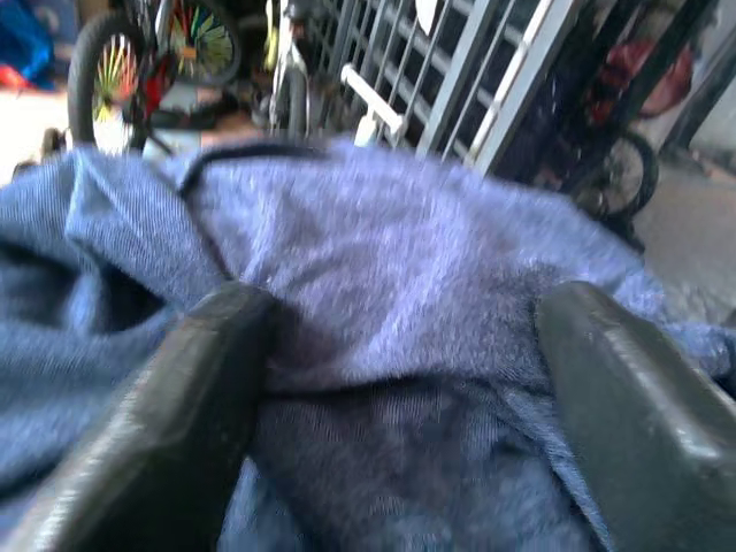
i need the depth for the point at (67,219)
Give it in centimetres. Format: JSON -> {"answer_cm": 10.6}
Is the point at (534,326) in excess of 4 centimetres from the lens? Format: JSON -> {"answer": true}
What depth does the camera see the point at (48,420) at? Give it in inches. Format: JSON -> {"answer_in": 3.6}
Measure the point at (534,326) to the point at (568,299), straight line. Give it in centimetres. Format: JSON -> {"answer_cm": 1.4}
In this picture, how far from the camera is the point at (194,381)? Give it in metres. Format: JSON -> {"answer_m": 0.066}
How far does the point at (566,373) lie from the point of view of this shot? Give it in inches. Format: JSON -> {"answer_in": 3.4}
